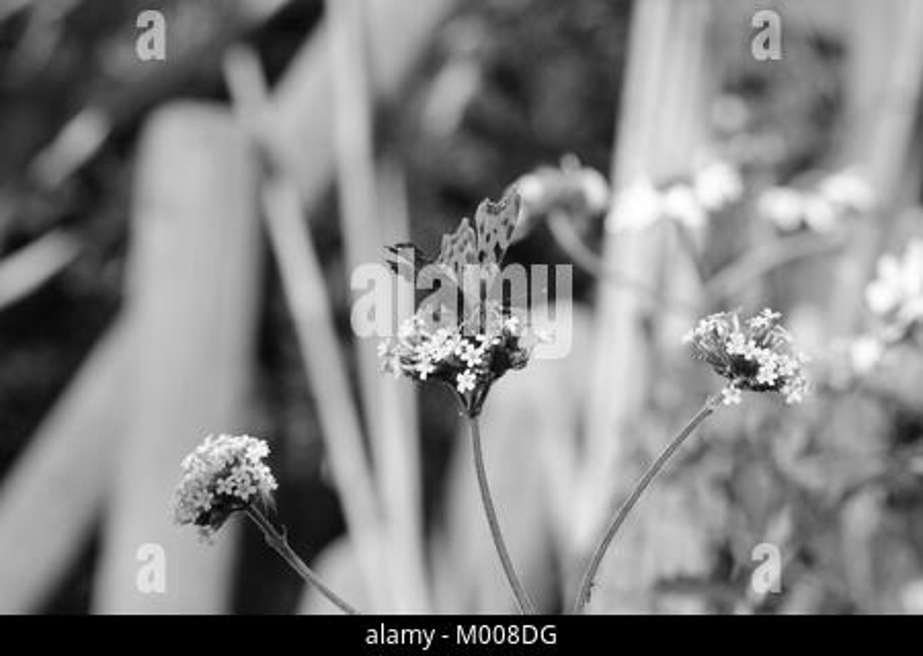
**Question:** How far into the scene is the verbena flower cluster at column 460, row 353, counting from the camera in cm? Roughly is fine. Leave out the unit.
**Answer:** 54

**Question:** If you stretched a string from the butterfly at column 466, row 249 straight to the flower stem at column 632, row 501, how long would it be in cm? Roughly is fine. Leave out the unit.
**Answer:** 8

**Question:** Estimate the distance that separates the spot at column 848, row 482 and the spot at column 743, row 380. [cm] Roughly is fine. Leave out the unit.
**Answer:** 27

